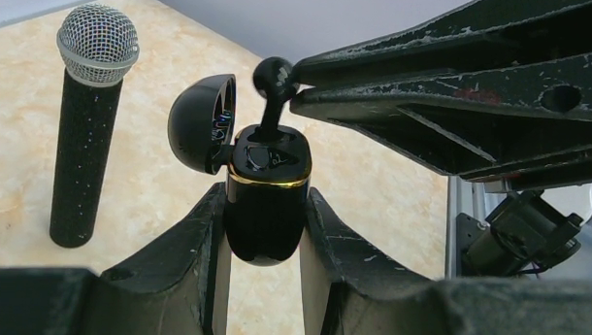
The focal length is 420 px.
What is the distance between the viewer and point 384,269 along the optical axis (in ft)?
0.260

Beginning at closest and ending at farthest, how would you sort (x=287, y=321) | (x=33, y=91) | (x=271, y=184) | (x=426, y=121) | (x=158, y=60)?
(x=271, y=184) < (x=426, y=121) < (x=287, y=321) < (x=33, y=91) < (x=158, y=60)

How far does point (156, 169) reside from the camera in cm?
49.3

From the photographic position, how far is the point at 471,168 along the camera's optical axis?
171mm

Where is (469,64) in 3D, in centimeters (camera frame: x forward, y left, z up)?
(13.9, -5.6, 3.4)

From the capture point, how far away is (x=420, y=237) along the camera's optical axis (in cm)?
61.2

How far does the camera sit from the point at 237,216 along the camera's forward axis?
112 mm

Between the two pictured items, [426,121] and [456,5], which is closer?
[426,121]

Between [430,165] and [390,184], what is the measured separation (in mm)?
509

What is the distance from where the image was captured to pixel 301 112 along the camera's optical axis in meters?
0.150

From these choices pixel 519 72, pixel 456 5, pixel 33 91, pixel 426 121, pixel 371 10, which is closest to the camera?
pixel 519 72

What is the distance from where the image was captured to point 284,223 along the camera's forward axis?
11.1cm

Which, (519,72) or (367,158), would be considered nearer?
(519,72)

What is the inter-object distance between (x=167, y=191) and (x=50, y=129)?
0.511 feet

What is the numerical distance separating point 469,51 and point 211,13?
2.665ft

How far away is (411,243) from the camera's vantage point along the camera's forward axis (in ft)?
1.945

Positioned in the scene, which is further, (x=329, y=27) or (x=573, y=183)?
(x=329, y=27)

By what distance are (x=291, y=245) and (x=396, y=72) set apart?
6.9 cm

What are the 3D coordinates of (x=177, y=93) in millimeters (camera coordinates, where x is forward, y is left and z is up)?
(615, 179, 111)

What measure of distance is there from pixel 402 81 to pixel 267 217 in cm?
6.7

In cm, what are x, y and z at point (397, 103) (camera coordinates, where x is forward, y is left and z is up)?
(13.8, -3.3, 2.1)

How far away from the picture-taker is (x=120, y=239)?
407 mm

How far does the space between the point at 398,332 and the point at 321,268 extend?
0.038m
